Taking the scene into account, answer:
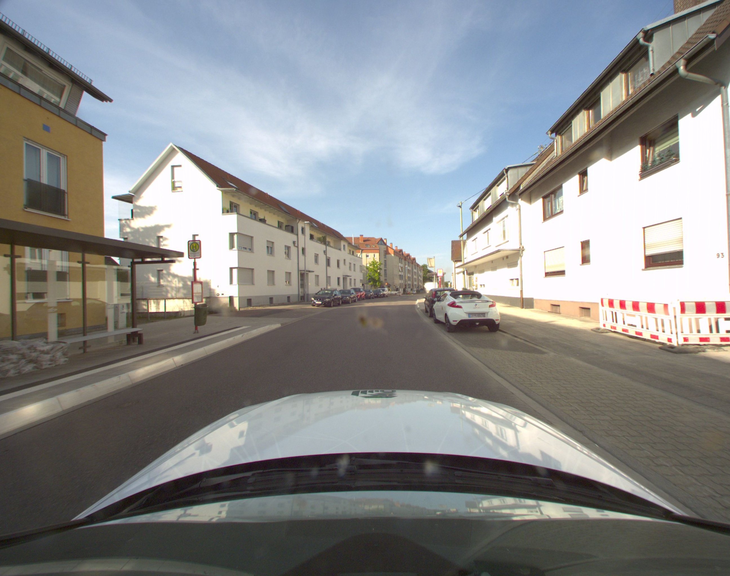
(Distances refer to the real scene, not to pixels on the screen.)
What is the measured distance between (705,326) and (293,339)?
10.7 meters

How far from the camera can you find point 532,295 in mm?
14972

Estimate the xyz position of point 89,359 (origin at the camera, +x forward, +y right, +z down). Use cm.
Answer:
(586, -603, 154)

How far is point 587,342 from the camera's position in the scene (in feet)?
22.8

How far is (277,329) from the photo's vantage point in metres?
10.4

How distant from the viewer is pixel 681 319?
7315 millimetres

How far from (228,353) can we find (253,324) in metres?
4.23

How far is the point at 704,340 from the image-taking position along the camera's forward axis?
578 centimetres

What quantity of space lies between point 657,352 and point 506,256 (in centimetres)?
1232

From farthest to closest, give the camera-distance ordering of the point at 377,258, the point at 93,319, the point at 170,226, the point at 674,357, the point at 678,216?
the point at 377,258
the point at 170,226
the point at 93,319
the point at 678,216
the point at 674,357

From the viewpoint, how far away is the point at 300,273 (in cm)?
3131

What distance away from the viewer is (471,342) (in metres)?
7.34

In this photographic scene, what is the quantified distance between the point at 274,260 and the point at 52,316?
20655mm

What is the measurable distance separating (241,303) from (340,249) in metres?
23.9

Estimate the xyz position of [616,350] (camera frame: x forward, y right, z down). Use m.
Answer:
(6.15, 5.55, 1.42)

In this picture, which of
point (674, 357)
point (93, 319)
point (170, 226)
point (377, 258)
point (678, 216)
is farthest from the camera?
point (377, 258)

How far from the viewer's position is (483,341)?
7.47 metres

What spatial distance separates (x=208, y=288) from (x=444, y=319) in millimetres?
19762

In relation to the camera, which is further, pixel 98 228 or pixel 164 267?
pixel 164 267

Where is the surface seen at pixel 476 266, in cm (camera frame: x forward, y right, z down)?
(2442, 951, -176)

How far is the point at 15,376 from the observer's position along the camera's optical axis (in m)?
4.76

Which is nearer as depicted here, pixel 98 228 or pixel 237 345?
pixel 237 345

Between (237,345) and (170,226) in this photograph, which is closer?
(237,345)
